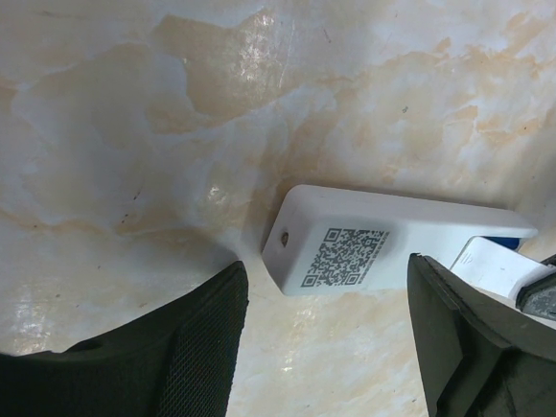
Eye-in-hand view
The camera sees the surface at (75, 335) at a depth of 0.138 m.
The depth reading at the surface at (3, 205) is 0.110 m.
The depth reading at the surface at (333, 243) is 0.137 m.
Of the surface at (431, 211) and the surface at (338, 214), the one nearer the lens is the surface at (338, 214).
